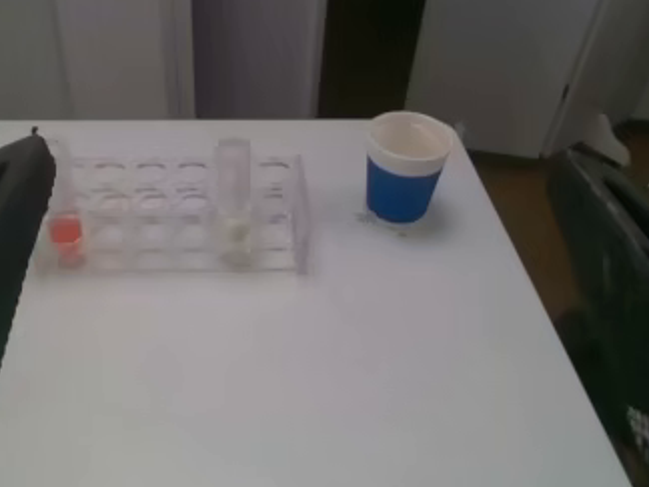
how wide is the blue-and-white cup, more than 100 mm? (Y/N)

N.

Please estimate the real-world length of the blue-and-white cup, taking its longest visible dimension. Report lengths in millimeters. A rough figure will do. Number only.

100

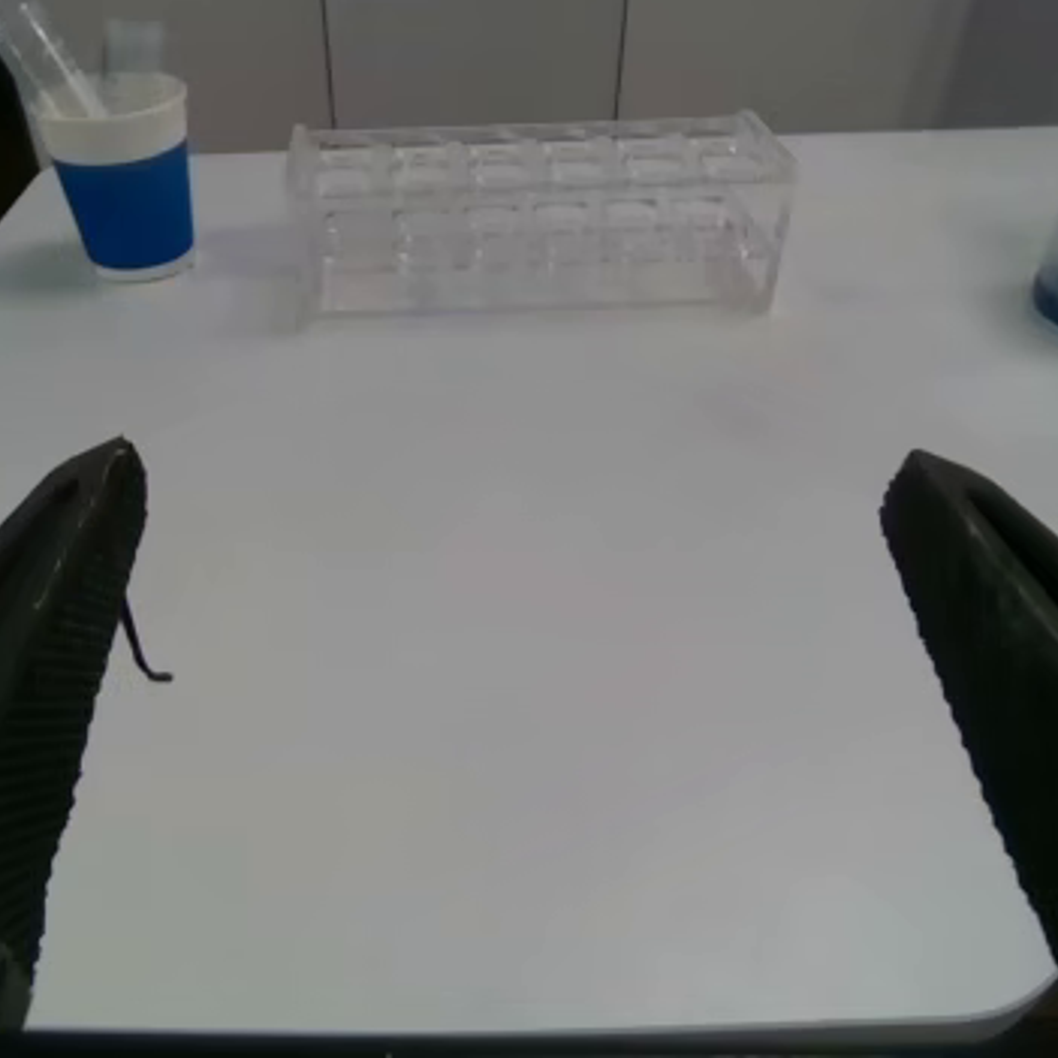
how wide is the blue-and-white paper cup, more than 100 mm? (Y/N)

N.

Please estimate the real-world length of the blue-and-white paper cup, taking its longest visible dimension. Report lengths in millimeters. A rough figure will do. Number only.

104

